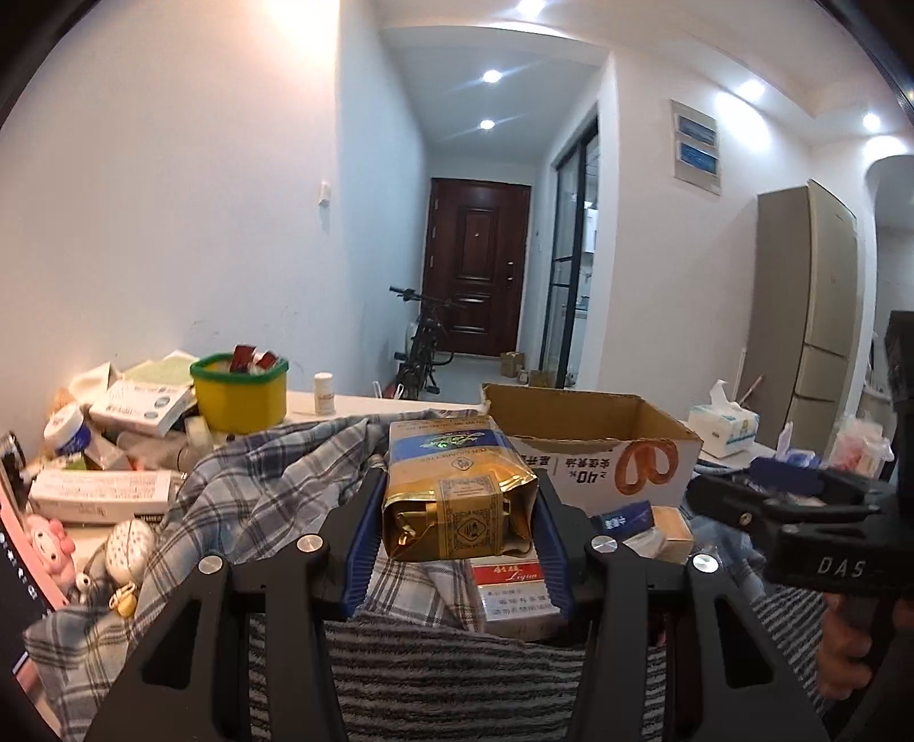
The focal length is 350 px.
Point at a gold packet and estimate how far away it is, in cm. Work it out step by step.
Pixel: (461, 493)
Edge pixels: (385, 492), (536, 483)
Apparent size = sqrt((536 - 385)**2 + (492 - 483)**2) = 151 px
Actual size ~ 4.5 cm
Depth = focal length * actual size / apparent size = 350 * 4.5 / 151 = 10.4 cm
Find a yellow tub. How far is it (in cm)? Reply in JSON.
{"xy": [236, 403], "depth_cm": 38.1}
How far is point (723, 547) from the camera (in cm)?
19.4
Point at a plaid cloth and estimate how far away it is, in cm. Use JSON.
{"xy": [268, 488], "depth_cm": 27.6}
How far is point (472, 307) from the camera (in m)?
4.13
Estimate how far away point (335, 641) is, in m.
0.13
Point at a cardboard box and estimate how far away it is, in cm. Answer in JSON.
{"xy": [604, 449], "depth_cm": 27.5}
